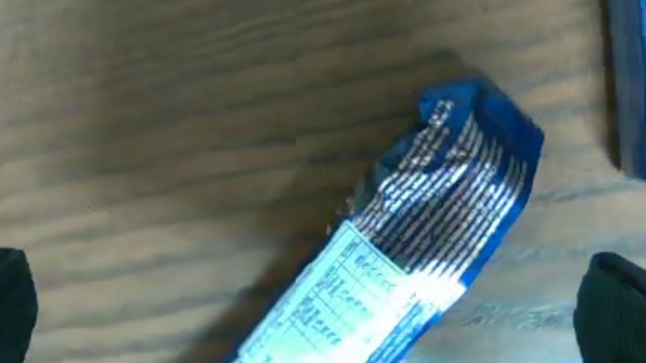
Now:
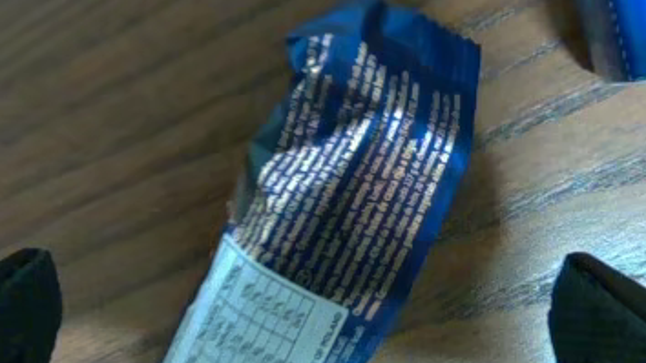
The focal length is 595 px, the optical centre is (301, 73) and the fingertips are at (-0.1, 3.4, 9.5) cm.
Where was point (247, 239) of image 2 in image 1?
[364, 226]
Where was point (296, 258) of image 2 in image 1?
[398, 246]
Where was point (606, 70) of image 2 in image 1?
[631, 170]
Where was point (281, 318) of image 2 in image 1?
[379, 284]
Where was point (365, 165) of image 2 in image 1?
[458, 193]
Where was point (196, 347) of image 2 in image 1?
[312, 292]
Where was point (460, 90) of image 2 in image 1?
[527, 160]
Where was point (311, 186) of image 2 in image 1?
[418, 200]
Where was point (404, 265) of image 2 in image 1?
[468, 269]
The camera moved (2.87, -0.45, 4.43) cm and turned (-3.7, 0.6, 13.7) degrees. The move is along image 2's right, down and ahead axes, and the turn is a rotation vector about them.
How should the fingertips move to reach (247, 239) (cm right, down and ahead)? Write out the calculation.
Match in image 1: (364, 226)
Lens distortion: small
Without the rotation = (364, 226) rotated by (3.7, -0.6, -13.7) degrees = (386, 168)
Disparity in x = 386 - 247 = 139 px
Pixels from centre = 386 - 301 = 85 px
Depth = (focal length * move right - pixels from centre * move ahead) / disparity = (595 * 2.87 - 85 * 4.43) / 139 = (1707.65 - 376.55) / 139 = 1331.1 / 139 = 9.6 cm
Right of the camera = (x - centre x) * depth / focal length = (247 - 301) * 9.6 / 595 = -0.9 cm
Down from the camera = (y - centre y) * depth / focal length = (239 - 73) * 9.6 / 595 = 2.7 cm
Offset = (right, down, depth) - fingertips = (-0.9, 2.7, 9.6) - (-0.1, 3.4, 9.5) = (-0.8, -0.7, 0.1) cm
Is that point where the fingertips would close? yes
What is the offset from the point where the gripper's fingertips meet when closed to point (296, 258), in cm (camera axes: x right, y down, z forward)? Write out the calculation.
Match in image 1: (398, 246)
Lens distortion: small
Without the rotation = (398, 246) rotated by (3.7, -0.6, -13.7) degrees = (423, 179)
Disparity in x = 423 - 296 = 127 px
Pixels from centre = 423 - 301 = 122 px
Depth = (focal length * move right - pixels from centre * move ahead) / disparity = (595 * 2.87 - 122 * 4.43) / 127 = (1707.65 - 540.46) / 127 = 1167.19 / 127 = 9.2 cm
Right of the camera = (x - centre x) * depth / focal length = (296 - 301) * 9.2 / 595 = -0.1 cm
Down from the camera = (y - centre y) * depth / focal length = (258 - 73) * 9.2 / 595 = 2.9 cm
Offset = (right, down, depth) - fingertips = (-0.1, 2.9, 9.2) - (-0.1, 3.4, 9.5) = (0.0, -0.5, -0.3) cm
Is that point where the fingertips would close? yes
